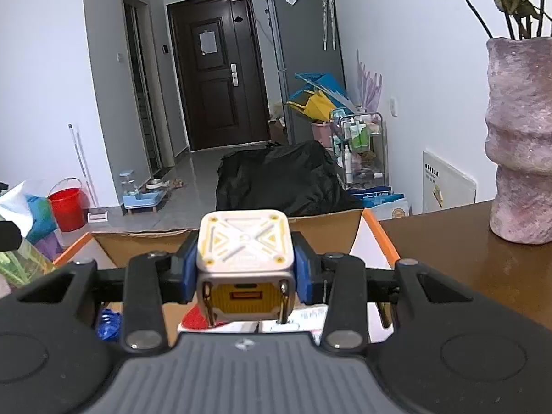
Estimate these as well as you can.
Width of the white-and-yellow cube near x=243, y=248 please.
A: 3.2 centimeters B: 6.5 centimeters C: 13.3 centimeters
A
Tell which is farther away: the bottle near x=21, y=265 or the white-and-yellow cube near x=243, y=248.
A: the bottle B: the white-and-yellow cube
A
